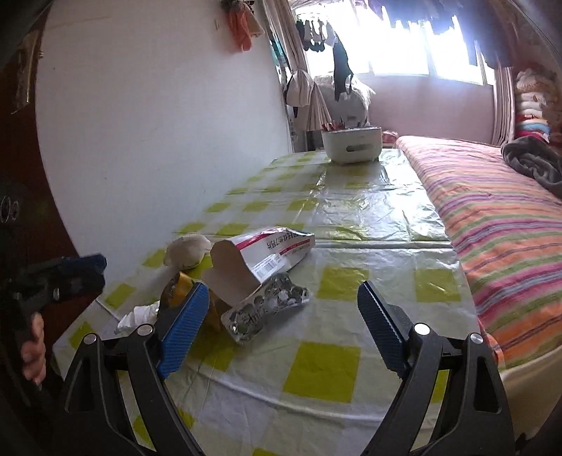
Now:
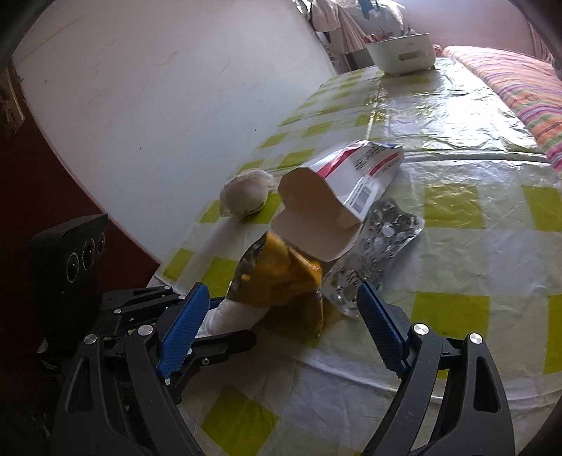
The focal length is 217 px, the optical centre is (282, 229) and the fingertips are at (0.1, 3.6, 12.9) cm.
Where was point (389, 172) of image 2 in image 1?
[298, 253]
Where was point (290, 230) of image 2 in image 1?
[210, 282]
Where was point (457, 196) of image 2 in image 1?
[349, 277]
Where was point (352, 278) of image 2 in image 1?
[246, 319]
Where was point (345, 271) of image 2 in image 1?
[241, 313]
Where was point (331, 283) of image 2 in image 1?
[229, 318]
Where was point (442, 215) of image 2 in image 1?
[332, 290]
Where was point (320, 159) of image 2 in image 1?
[244, 235]
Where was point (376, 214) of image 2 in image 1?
[276, 282]
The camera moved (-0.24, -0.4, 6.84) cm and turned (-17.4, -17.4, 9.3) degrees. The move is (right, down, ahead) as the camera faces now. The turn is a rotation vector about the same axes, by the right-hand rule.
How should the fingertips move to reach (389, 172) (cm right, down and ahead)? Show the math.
Same point in image 1: (298, 253)
Lens distortion: too large to triangulate
Depth ≈ 19.2 cm
Right of the camera ≈ 10.6 cm
Down from the camera ≈ -5.8 cm
From the fingertips = (right, down, depth) − fingertips = (10.6, -5.8, 19.2) − (0.1, 3.6, 12.9) = (10.5, -9.4, 6.3) cm
Would the fingertips close on that exact spot? no
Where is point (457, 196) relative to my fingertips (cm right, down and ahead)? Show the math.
Same point in image 1: (349, 277)
Lens distortion: too large to triangulate
Depth ≈ 14.3 cm
Right of the camera ≈ 15.5 cm
Down from the camera ≈ -3.0 cm
From the fingertips = (right, down, depth) − fingertips = (15.5, -3.0, 14.3) − (0.1, 3.6, 12.9) = (15.4, -6.6, 1.4) cm
Would the fingertips close on that exact spot? no
